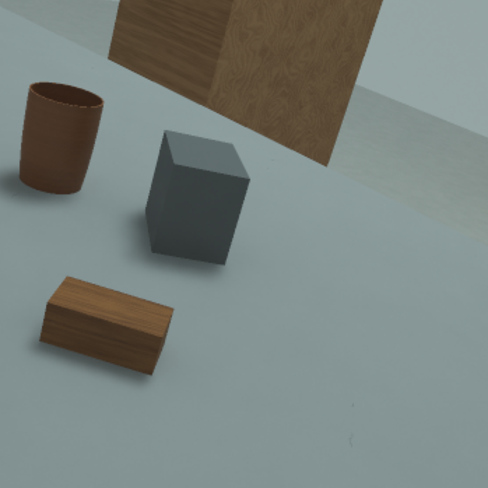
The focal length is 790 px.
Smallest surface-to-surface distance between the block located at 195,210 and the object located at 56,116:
4.4 cm
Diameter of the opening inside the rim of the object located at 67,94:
4.8 cm
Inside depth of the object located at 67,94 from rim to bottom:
6.0 cm
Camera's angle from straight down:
68°
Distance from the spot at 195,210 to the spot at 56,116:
11.1 cm
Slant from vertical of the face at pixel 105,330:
0°
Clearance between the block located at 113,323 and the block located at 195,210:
10.0 cm
